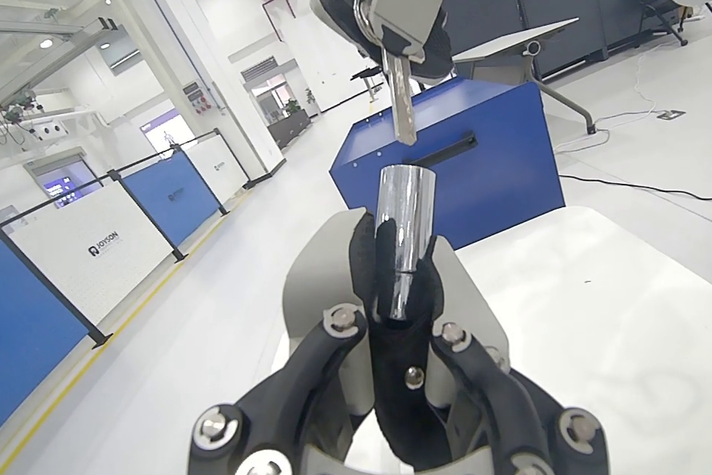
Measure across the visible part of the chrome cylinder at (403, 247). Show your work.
Actual span ≈ 5.0 cm
Edge pixels: (399, 316), (408, 165)
Span in the image = √((408 - 399)² + (316 - 165)²) = 151 px
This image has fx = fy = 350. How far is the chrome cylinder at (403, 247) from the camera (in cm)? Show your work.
Distance from the camera = focal length × actual span / span in the image = 350 × 5.0 / 151 = 11.6 cm
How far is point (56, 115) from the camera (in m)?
4.888
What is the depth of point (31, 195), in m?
4.400
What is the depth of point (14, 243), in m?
2.426
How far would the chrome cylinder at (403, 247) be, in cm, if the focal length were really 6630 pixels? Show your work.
Distance from the camera = focal length × actual span / span in the image = 6630 × 5.0 / 151 = 219.5 cm
